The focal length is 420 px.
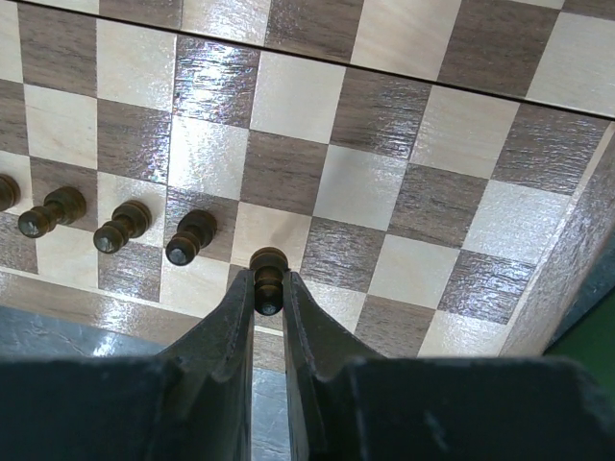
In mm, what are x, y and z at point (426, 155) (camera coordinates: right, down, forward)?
(43, -28, 157)

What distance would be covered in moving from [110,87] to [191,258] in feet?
0.24

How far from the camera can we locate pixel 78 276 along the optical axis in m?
0.19

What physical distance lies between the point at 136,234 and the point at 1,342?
0.506 feet

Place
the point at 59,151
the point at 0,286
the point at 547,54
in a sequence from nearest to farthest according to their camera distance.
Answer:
the point at 547,54, the point at 59,151, the point at 0,286

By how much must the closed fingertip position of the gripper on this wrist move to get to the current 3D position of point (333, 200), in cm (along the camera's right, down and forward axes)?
(2.4, -3.0, 1.7)

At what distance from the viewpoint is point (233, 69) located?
0.15m

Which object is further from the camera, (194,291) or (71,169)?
(194,291)

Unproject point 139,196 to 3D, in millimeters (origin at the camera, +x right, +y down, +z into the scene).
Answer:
(-71, -14, 170)

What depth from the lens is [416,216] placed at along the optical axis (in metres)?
0.17

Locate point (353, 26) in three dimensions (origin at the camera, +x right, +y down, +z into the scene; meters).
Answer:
(0.015, -0.069, 0.141)

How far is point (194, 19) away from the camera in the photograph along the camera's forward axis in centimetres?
14.2

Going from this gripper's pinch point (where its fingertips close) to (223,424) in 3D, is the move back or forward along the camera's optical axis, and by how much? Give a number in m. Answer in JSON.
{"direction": "back", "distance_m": 0.095}

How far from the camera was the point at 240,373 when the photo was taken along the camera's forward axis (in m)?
0.07

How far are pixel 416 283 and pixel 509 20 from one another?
0.331 feet

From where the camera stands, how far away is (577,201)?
161 millimetres

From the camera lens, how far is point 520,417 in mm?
33

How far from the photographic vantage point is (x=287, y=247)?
0.575ft

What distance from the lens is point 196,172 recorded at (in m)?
0.16

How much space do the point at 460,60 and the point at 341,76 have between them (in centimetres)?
4.0

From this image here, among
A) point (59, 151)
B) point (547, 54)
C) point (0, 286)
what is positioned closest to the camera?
point (547, 54)

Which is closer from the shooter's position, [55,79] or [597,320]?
[55,79]

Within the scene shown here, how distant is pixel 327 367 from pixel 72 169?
148 mm

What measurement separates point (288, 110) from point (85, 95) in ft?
0.26

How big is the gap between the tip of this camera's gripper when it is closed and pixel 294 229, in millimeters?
31

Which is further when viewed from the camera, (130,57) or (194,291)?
(194,291)

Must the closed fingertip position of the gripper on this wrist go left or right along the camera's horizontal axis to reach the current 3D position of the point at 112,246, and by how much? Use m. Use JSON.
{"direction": "left", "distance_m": 0.060}
